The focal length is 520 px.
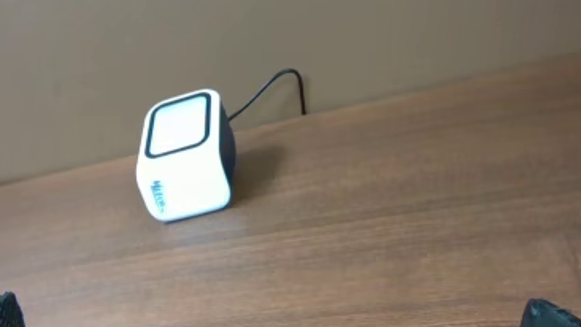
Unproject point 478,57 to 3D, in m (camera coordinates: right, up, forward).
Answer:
(0.209, 0.118, 0.576)

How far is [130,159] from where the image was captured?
68.9 centimetres

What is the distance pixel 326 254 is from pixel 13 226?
434 mm

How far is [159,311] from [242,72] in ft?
1.040

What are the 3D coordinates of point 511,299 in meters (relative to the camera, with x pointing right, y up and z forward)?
(0.131, -0.080, 0.315)

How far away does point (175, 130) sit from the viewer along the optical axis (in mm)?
520

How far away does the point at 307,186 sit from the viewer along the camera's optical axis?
19.46 inches

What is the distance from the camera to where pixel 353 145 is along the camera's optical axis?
21.01 inches

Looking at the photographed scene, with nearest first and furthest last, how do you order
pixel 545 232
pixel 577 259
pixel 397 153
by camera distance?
pixel 577 259 → pixel 545 232 → pixel 397 153

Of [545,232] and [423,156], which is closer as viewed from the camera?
[545,232]

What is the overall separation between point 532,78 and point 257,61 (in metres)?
0.300

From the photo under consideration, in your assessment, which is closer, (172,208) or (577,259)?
(577,259)

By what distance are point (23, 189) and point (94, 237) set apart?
0.855 ft

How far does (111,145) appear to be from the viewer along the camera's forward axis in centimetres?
70.5

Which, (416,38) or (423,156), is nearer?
(423,156)

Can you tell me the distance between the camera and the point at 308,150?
55.5 centimetres

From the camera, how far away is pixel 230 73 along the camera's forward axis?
2.043 ft

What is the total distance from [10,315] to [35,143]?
70.7 centimetres

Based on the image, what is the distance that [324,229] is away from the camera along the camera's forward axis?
0.428m

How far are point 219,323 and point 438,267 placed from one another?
157 mm

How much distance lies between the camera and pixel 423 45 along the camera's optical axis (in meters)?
0.575

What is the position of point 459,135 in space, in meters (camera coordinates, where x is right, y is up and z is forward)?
(0.157, 0.026, 0.486)

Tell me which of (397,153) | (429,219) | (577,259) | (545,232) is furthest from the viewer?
(397,153)
